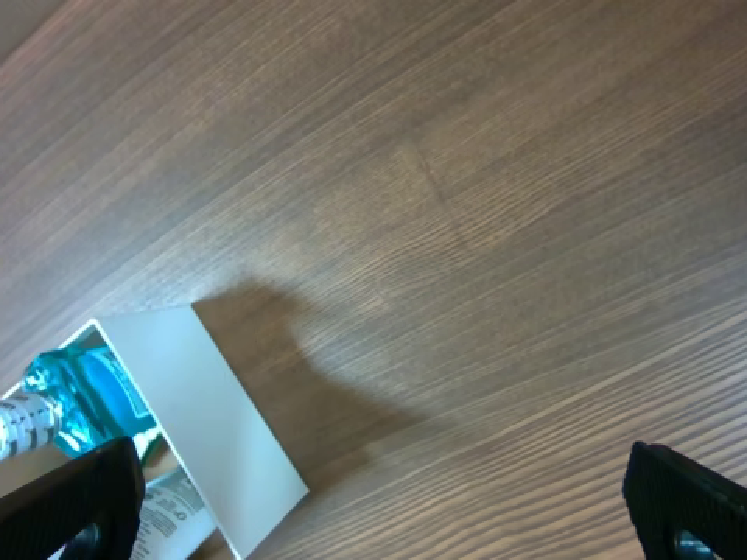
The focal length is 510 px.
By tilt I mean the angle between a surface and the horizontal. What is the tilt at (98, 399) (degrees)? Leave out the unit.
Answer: 82
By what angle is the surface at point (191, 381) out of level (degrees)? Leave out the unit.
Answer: 87
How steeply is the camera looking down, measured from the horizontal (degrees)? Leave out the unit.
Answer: 73
